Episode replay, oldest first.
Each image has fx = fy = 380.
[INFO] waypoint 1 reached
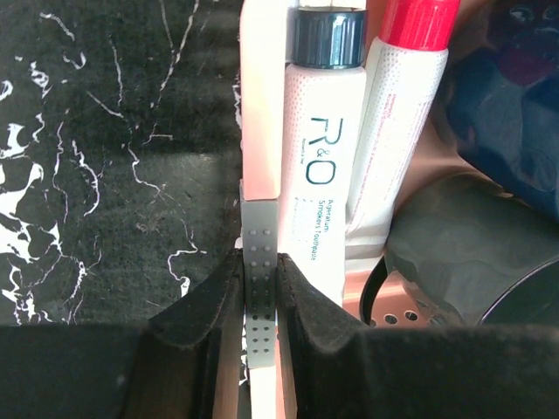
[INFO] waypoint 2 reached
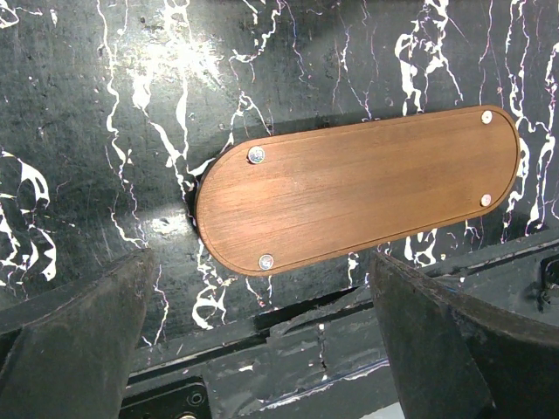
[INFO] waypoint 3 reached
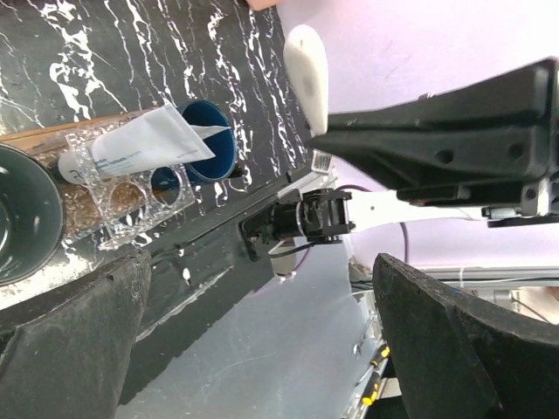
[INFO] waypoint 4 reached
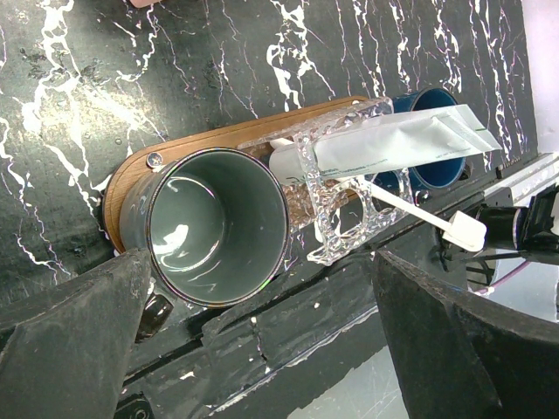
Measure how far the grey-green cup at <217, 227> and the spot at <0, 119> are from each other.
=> Just about 164 millimeters.
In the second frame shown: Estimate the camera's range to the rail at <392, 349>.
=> The rail at <392, 349> sits about 124 millimeters away.
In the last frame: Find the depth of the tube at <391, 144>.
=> About 212 millimeters from the camera.
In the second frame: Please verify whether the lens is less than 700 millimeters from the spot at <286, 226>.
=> yes
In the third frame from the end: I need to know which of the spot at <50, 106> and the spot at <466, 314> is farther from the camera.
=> The more distant is the spot at <50, 106>.
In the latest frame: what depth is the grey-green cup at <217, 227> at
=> Looks like 292 millimeters.
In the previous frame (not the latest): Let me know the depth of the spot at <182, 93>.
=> Somewhere near 528 millimeters.
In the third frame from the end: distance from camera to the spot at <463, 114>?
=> Its depth is about 327 millimeters.
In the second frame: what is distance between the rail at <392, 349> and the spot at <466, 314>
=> The distance is about 46 millimeters.
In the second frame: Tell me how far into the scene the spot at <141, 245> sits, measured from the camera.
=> That's 267 millimeters.
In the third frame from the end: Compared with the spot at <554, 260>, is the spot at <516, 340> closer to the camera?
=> yes
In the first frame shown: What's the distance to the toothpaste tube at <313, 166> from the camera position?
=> The toothpaste tube at <313, 166> sits about 153 millimeters away.
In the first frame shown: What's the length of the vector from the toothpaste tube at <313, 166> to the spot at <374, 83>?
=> Estimated: 41 millimeters.
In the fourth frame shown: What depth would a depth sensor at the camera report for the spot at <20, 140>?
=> Its depth is about 250 millimeters.
